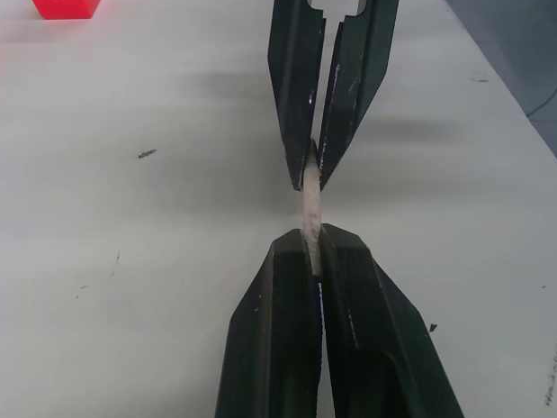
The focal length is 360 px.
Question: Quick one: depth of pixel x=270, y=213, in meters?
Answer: 0.123 m

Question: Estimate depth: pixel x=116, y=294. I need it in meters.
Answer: 0.112 m

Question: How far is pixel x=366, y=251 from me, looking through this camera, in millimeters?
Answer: 77 mm

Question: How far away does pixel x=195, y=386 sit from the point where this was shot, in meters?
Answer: 0.095 m

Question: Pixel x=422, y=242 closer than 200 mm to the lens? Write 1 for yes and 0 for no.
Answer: 1

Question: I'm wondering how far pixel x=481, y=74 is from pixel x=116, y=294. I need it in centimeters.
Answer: 19.3 cm

